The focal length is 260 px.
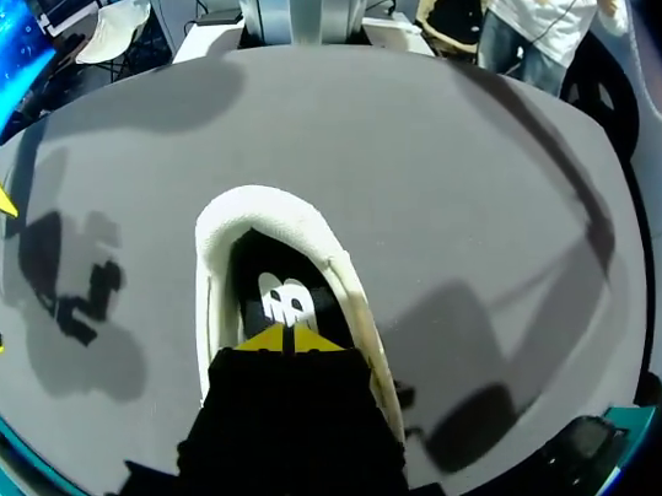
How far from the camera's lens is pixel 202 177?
205 millimetres

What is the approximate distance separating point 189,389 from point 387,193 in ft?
0.754

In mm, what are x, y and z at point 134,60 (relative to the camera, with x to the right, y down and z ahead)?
(-1463, -1427, 1155)

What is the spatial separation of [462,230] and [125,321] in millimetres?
307

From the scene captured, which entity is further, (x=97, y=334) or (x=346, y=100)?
(x=346, y=100)

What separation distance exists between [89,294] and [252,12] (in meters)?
0.701

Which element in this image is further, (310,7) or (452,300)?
(310,7)

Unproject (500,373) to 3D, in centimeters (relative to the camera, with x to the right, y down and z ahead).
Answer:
(16.0, 11.8, 18.2)

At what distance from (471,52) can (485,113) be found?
1.431m

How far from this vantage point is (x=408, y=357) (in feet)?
0.600

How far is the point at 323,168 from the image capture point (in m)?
0.216

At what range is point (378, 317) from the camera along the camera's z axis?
0.621 feet

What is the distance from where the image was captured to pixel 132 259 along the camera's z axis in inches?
7.11

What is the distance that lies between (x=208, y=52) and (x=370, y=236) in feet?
2.522

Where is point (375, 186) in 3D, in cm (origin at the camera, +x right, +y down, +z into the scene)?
(3.8, -5.2, 21.6)

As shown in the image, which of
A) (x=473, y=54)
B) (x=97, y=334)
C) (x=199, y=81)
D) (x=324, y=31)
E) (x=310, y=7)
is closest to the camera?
(x=97, y=334)

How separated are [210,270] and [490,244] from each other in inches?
9.05

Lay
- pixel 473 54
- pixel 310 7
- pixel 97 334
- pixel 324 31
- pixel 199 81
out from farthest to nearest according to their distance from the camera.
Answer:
1. pixel 473 54
2. pixel 324 31
3. pixel 310 7
4. pixel 199 81
5. pixel 97 334

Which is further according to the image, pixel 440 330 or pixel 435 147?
pixel 435 147

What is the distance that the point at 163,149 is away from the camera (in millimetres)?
210

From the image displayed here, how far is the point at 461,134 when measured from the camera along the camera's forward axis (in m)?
0.242

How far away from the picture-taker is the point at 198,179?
20.4cm

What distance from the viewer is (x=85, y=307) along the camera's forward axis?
162 millimetres
